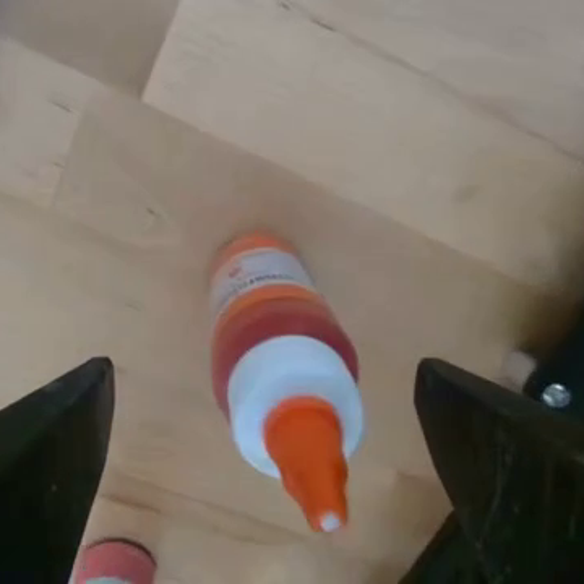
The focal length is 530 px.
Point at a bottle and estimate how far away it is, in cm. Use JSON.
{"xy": [284, 359], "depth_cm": 10.6}
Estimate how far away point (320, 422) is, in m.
0.096
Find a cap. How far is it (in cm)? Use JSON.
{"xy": [302, 424], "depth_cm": 9.6}
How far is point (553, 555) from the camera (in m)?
0.068
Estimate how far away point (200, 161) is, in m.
0.178
